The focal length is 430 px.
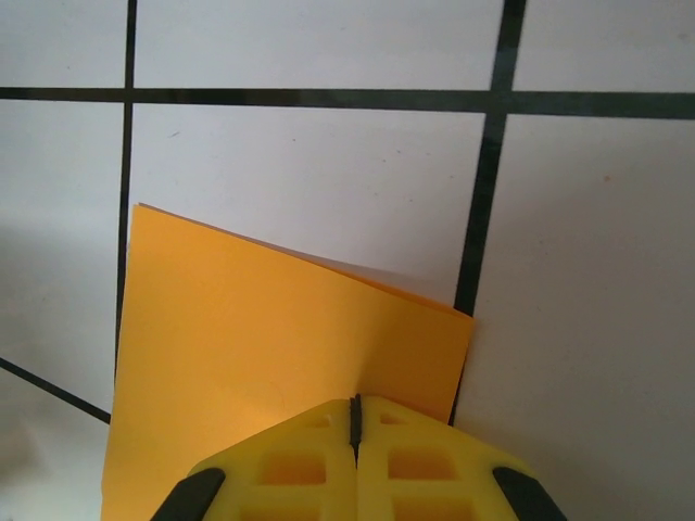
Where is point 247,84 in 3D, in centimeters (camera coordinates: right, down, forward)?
(-2.3, -4.2, 10.0)

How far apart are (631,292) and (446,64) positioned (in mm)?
51

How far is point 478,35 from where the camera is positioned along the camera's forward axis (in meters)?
0.076

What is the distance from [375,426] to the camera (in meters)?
0.077

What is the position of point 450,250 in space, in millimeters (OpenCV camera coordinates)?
(20, -3, 82)

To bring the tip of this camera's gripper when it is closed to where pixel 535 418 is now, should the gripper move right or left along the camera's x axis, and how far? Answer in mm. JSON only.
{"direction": "right", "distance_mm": 33}

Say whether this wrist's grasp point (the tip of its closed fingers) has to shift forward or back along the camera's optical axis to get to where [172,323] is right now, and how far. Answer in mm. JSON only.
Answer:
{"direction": "forward", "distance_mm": 26}

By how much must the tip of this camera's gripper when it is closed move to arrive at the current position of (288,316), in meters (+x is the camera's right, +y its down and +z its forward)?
(-0.016, -0.022, 0.008)

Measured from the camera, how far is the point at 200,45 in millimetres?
105

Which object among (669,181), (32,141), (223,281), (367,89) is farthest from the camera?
(32,141)

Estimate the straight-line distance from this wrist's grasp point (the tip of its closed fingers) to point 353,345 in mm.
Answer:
17

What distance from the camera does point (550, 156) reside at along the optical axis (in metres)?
0.073

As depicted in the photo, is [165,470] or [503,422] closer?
[503,422]

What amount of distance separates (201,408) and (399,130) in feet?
0.292

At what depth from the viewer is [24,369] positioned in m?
0.158

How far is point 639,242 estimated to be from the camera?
2.69 inches

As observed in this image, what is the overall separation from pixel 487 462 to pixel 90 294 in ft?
0.414

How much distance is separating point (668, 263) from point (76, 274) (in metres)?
0.155

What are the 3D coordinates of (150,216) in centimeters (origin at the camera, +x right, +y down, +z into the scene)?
(-5.5, -1.4, 11.9)

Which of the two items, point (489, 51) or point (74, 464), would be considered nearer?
point (489, 51)

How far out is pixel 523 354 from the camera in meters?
0.078

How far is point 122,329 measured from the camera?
5.09 inches

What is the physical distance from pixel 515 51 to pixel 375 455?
7.2 centimetres

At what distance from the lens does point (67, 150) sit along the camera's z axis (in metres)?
0.133

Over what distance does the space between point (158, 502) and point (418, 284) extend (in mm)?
109

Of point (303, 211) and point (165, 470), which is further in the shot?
point (165, 470)

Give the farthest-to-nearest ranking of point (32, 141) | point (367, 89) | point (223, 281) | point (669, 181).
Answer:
point (32, 141) → point (223, 281) → point (367, 89) → point (669, 181)
